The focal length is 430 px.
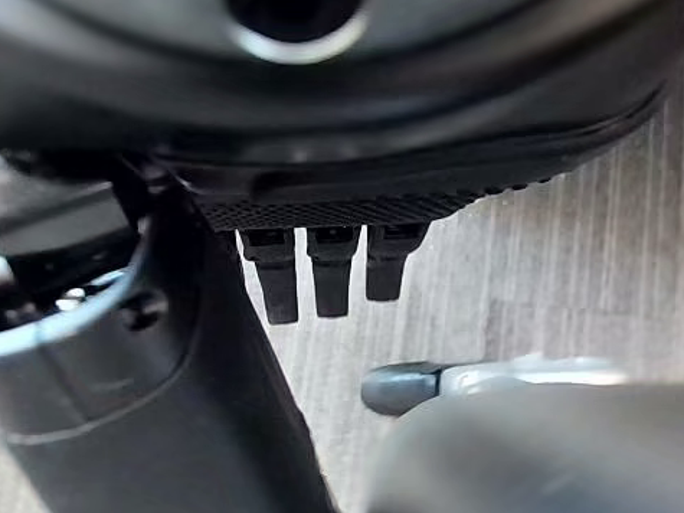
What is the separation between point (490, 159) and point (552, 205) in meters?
0.651

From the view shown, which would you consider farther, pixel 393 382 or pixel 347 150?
pixel 393 382

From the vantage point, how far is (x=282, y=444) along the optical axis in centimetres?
7.3

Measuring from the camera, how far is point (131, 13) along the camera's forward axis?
4.1 centimetres

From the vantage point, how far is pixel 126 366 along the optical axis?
51 millimetres

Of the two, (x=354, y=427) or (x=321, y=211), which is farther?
(x=354, y=427)

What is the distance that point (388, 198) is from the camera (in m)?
0.083

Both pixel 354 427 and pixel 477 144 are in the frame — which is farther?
pixel 354 427

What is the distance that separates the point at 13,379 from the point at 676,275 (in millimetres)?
754

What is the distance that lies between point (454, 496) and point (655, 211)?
2.143ft

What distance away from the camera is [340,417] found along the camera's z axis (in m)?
0.649

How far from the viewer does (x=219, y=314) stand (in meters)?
0.063

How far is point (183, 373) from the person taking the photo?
55 millimetres

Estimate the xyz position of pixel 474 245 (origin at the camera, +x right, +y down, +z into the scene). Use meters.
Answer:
(0.192, -0.016, 0.660)

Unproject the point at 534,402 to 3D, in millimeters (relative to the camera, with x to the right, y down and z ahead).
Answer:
(73, 56, 175)

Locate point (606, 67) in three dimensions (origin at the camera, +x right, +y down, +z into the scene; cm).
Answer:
(3.2, -2.3, 5.6)

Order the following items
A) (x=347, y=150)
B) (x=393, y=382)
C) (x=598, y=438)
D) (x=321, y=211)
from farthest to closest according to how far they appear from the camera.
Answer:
(x=393, y=382) → (x=598, y=438) → (x=321, y=211) → (x=347, y=150)

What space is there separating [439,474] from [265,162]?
0.416 ft

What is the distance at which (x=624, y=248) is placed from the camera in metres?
0.638

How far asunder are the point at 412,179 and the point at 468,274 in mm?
610

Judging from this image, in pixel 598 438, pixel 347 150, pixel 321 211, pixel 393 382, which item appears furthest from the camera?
pixel 393 382

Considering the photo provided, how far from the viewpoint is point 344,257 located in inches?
5.72

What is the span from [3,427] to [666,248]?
0.752m
